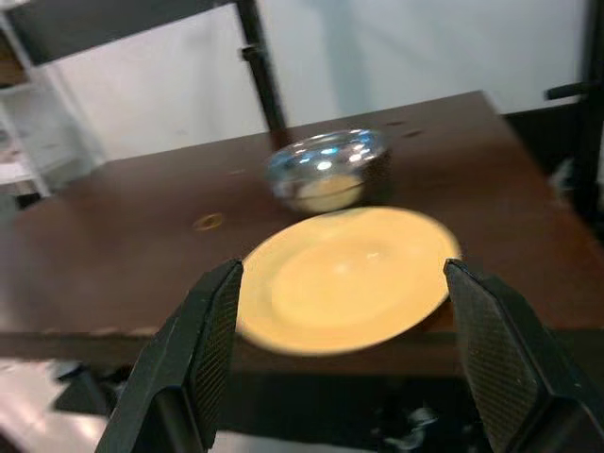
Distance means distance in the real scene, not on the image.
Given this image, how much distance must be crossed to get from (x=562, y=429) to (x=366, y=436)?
37.81 inches

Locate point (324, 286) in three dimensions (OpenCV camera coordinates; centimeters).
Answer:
(2.2, 6.3, 36.1)

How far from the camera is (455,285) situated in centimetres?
10.3

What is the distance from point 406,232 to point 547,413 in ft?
1.054

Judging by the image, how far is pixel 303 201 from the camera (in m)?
0.427

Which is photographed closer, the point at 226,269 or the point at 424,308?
the point at 226,269

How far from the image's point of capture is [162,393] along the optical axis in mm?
65

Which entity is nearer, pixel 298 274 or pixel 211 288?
pixel 211 288

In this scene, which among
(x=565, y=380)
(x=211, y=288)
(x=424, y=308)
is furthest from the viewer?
(x=424, y=308)

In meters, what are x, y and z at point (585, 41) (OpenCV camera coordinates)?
(0.653, -0.407, 0.886)

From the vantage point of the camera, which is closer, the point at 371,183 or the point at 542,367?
the point at 542,367

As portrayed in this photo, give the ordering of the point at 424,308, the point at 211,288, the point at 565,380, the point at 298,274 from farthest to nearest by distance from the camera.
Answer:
1. the point at 298,274
2. the point at 424,308
3. the point at 211,288
4. the point at 565,380

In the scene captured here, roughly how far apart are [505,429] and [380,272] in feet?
0.910

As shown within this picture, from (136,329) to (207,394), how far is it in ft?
1.167

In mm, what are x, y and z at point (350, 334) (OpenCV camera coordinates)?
(38, 89, 298)

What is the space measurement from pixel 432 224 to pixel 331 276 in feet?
0.363

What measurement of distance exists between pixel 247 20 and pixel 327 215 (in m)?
0.854

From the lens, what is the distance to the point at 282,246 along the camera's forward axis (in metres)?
0.421

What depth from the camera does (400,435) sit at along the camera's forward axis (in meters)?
0.830

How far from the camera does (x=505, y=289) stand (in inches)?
3.39

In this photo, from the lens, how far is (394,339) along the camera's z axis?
0.279 meters

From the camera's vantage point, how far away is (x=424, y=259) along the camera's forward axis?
0.341 meters

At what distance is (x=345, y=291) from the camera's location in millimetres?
347
